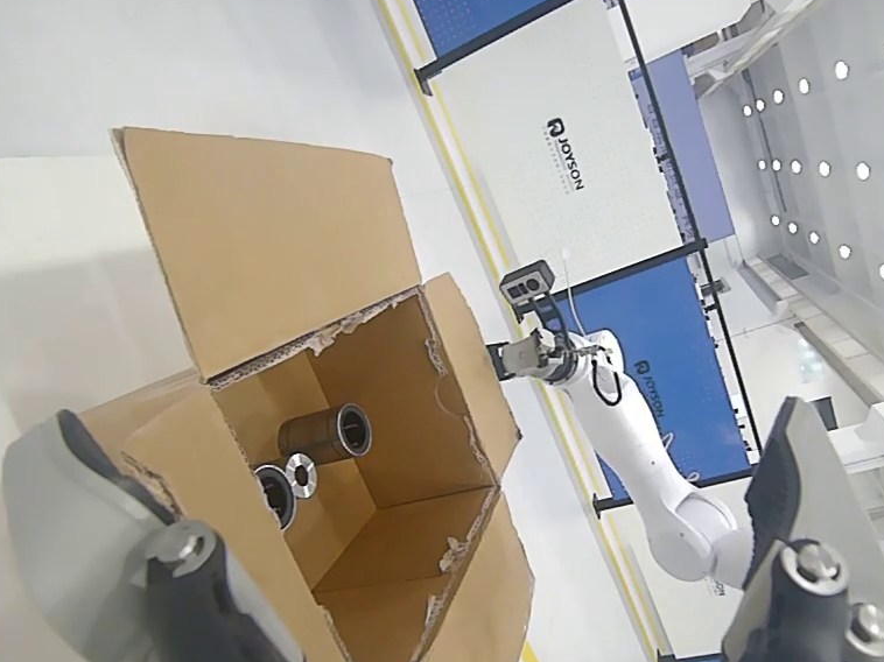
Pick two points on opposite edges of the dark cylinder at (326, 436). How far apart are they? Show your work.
True size ≈ 8.4 cm
Endpoints: (280, 449), (369, 425)
Size in the image = √((369 - 280)² + (449 - 425)²) = 92 px
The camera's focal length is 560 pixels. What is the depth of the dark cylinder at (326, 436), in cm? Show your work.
Depth = focal length · true size / size in the image = 560 · 8.4 / 92 = 51.1 cm
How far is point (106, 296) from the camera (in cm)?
40.2
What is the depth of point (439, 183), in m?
2.873
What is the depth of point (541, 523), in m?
3.016
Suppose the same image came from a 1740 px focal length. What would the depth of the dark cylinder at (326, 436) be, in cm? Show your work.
Depth = focal length · true size / size in the image = 1740 · 8.4 / 92 = 158.9 cm
